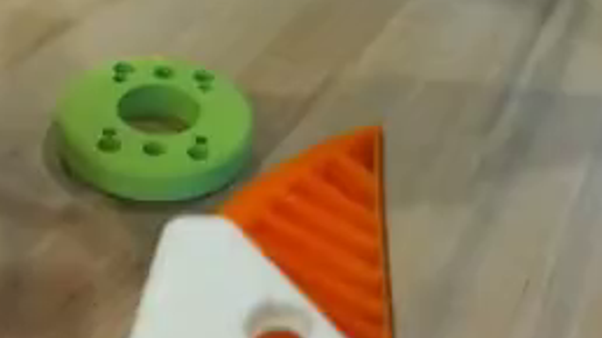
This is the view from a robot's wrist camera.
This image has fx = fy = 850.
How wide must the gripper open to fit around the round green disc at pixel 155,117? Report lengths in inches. around 3.3in
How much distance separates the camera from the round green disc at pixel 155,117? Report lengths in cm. around 41.2cm
